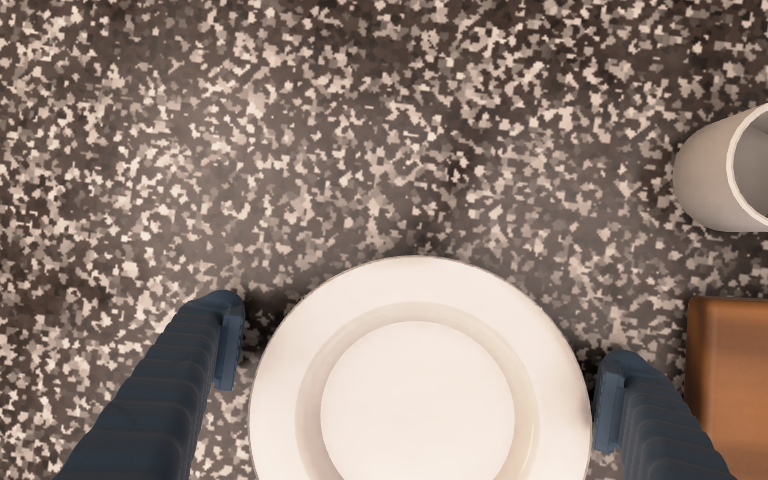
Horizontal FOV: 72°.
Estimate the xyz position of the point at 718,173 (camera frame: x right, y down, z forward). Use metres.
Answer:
(0.154, -0.031, 0.245)

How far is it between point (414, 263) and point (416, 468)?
0.377 feet

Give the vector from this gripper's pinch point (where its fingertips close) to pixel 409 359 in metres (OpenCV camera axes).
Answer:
(-0.003, -0.001, -0.002)

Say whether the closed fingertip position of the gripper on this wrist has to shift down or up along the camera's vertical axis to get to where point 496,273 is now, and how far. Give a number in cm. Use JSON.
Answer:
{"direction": "up", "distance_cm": 4.9}

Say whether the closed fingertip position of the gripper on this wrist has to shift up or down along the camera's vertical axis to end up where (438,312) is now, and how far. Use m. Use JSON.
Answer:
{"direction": "up", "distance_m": 0.028}

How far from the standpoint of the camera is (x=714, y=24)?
28.6 cm

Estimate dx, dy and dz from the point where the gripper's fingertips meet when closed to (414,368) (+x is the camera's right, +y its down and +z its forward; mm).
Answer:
(0, 4, -2)

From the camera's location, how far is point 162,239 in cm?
30.6

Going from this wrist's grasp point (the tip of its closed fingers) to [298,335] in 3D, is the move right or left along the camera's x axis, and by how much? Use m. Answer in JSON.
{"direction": "left", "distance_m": 0.063}

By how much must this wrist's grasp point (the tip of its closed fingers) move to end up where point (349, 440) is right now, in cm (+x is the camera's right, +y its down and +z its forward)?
(-3.6, 4.4, 0.0)

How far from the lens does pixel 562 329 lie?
0.29m

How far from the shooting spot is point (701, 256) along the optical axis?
0.944ft

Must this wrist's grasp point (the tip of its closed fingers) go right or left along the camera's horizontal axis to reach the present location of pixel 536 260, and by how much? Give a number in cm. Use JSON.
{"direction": "right", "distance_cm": 6.7}

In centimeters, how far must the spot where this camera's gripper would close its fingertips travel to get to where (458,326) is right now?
3.2

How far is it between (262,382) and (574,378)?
0.16 metres

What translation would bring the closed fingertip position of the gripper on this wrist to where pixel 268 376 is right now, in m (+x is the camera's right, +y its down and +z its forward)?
(-0.079, 0.006, -0.012)

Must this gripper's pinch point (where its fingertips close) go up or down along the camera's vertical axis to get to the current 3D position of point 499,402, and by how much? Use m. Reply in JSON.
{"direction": "down", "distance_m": 0.022}

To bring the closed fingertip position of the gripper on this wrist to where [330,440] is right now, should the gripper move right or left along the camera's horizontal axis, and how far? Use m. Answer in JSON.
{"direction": "left", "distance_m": 0.047}

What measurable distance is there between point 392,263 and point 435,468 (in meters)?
0.12

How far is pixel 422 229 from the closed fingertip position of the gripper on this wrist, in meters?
0.07
